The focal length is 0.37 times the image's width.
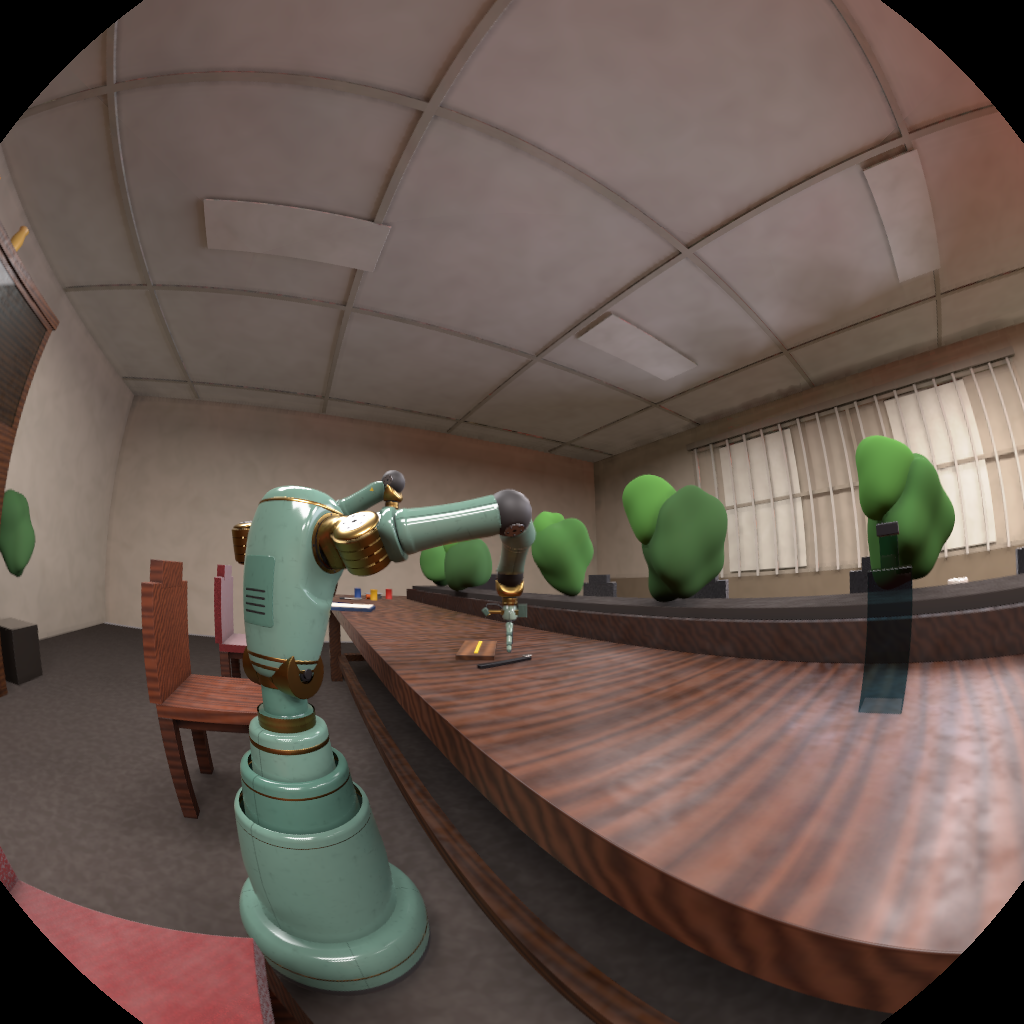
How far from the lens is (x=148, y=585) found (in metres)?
0.830

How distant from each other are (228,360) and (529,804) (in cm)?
485.4

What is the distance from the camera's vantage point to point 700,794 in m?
0.259

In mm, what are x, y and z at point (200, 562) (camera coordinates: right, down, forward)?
(-4143, 672, 3840)

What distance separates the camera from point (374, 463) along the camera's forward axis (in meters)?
5.357

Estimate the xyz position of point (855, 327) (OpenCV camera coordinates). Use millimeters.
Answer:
(3493, -1876, 2406)

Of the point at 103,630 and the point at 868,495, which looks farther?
the point at 103,630

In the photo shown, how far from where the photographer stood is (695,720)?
444 mm

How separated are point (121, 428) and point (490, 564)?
18.448 feet

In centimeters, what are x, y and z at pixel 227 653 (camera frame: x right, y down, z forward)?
(-177.5, 88.3, 179.3)

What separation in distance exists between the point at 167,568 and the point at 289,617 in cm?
96.7

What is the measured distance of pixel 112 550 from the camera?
3.085m

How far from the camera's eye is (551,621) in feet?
4.601

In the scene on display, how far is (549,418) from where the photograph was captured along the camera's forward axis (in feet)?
17.954

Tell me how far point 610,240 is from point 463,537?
2602 millimetres

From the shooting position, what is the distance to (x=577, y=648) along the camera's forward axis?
105.8 cm

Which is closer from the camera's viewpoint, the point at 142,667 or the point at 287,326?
the point at 142,667

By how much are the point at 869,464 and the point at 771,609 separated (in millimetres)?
430

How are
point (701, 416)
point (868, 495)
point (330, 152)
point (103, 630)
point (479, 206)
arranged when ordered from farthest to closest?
point (701, 416) → point (103, 630) → point (479, 206) → point (330, 152) → point (868, 495)

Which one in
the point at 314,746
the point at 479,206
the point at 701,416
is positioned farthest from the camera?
the point at 701,416

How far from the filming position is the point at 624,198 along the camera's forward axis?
5.800 feet

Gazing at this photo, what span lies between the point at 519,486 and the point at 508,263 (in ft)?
14.500

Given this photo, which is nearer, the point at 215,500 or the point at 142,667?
the point at 142,667
